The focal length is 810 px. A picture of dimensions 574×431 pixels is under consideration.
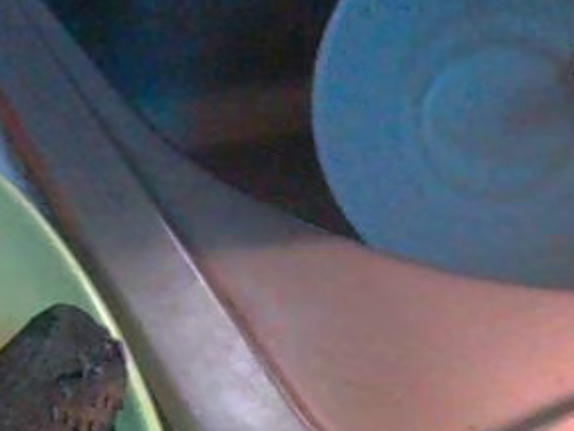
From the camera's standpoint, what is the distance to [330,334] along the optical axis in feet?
0.51

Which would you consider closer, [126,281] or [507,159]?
[126,281]

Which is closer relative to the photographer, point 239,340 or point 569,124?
point 239,340

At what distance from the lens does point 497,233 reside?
29.3cm

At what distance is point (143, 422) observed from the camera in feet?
0.34

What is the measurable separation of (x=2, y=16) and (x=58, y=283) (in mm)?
149

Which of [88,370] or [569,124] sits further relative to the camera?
[569,124]

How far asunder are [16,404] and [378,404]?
80 millimetres

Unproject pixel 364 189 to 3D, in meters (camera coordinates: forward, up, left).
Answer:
(0.308, 0.009, -0.030)

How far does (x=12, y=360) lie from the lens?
0.272ft

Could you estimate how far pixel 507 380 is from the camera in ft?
0.49

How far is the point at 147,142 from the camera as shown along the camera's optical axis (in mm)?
196

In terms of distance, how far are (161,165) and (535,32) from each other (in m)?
0.17

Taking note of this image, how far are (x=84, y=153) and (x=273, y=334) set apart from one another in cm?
6.8

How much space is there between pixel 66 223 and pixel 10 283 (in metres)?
0.06

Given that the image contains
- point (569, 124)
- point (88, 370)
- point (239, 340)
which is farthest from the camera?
point (569, 124)

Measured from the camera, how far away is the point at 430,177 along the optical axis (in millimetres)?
308

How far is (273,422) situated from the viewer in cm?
13.4

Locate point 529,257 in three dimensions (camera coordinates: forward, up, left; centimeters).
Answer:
(28.4, -1.5, -8.6)

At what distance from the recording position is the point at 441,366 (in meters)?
0.15

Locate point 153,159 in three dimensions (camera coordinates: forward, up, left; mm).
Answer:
(191, 13, 31)

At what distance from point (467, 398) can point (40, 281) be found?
8.0 cm

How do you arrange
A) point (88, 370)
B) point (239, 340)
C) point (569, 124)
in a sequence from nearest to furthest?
point (88, 370) → point (239, 340) → point (569, 124)
